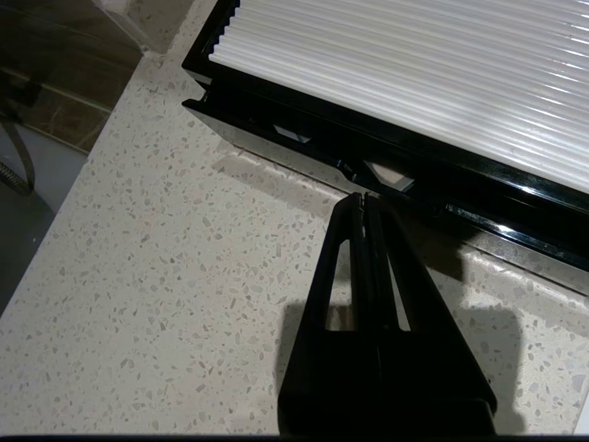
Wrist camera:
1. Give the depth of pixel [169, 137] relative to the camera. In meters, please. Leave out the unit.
0.26
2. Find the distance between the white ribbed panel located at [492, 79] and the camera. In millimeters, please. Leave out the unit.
139
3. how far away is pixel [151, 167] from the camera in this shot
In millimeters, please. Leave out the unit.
259
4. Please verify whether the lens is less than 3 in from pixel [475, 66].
no
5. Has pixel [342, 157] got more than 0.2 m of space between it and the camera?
no
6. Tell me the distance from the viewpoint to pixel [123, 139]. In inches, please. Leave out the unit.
11
